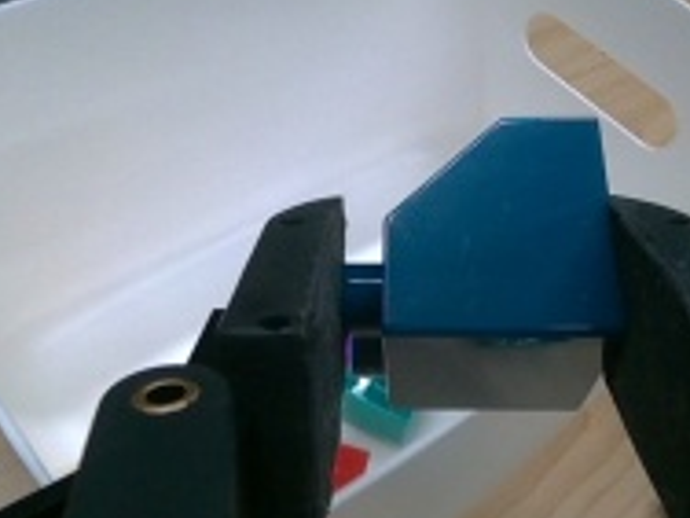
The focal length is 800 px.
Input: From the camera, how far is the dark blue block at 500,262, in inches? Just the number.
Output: 4.0
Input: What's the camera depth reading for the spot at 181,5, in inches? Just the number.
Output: 11.0
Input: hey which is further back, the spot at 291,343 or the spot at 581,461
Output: spot at 581,461
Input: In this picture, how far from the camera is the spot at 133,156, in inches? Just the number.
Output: 12.3
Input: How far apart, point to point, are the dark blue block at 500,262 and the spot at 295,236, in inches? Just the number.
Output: 1.0
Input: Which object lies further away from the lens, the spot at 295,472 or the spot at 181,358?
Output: spot at 181,358
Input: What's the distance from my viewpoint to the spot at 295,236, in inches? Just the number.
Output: 3.8
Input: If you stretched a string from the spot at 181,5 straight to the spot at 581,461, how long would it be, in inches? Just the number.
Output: 9.3
